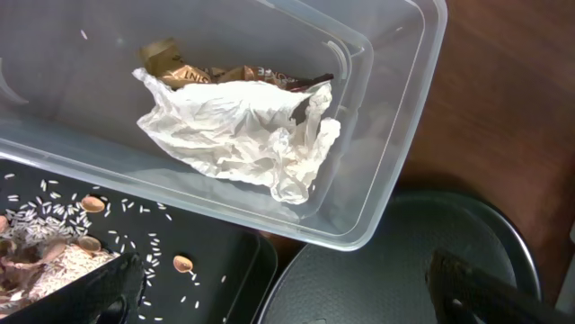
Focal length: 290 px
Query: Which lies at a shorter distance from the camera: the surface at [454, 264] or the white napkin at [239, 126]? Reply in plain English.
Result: Comparing the surface at [454, 264] with the white napkin at [239, 126], the nearer to the camera is the surface at [454, 264].
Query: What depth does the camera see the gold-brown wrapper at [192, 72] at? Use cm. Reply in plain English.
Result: The gold-brown wrapper at [192, 72] lies at roughly 21.9 centimeters from the camera.
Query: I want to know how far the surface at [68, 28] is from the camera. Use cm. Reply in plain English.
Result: The estimated depth of the surface at [68, 28] from the camera is 23.5 centimeters.
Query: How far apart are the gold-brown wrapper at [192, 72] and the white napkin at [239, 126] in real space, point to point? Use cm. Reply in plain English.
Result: The straight-line distance between the gold-brown wrapper at [192, 72] and the white napkin at [239, 126] is 5.5 centimeters.
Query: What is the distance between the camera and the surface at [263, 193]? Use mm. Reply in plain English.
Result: Relative to the camera, the surface at [263, 193] sits at a depth of 266 millimeters.
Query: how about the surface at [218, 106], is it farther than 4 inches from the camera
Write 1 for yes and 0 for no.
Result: 1
